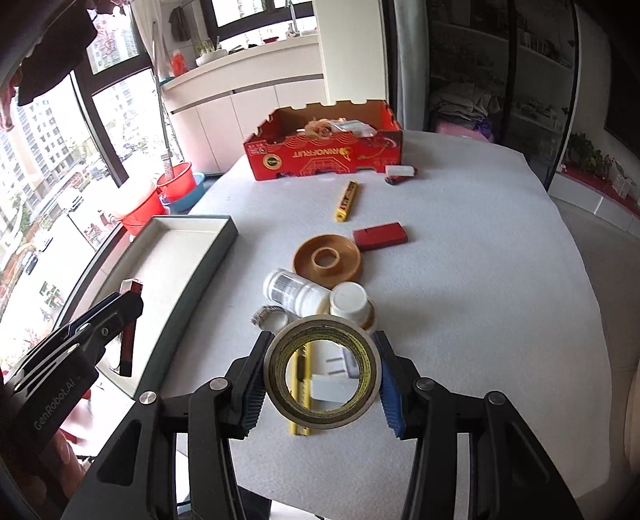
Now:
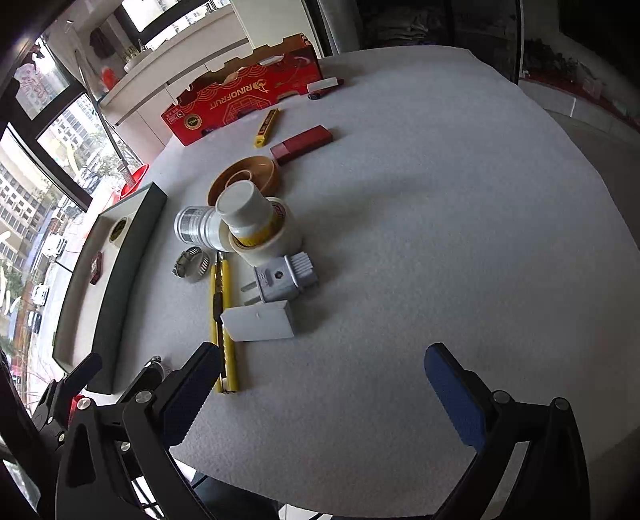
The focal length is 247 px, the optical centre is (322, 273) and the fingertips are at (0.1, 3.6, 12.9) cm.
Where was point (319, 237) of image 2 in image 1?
[389, 332]
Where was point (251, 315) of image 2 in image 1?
[336, 384]
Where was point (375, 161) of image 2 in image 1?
[438, 273]
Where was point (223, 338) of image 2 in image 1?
[303, 394]
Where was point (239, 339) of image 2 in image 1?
[318, 398]
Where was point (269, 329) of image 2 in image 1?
[348, 397]
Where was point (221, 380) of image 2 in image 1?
[293, 425]
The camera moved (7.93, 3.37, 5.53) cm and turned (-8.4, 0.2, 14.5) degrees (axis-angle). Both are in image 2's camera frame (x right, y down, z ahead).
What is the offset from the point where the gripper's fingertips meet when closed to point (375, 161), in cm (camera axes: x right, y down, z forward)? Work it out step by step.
Same point in image 1: (438, 273)
Lens distortion: too large to triangulate
Depth ≈ 21.5 cm
Right of the camera ≈ 5.0 cm
Down from the camera ≈ -10.7 cm
Offset = (right, down, depth) − fingertips = (5.0, -10.7, 21.5) − (0.1, 3.6, 12.9) = (4.9, -14.3, 8.6) cm
Would closing now pinch that exact spot? no
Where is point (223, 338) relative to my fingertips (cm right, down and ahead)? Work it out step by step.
Same point in image 1: (303, 394)
Lens distortion: too large to triangulate
Depth ≈ 16.7 cm
Right of the camera ≈ -7.3 cm
Down from the camera ≈ 4.8 cm
Offset = (right, down, depth) − fingertips = (-7.3, 4.8, 16.7) − (0.1, 3.6, 12.9) = (-7.4, 1.2, 3.8) cm
Would closing now pinch that exact spot? no
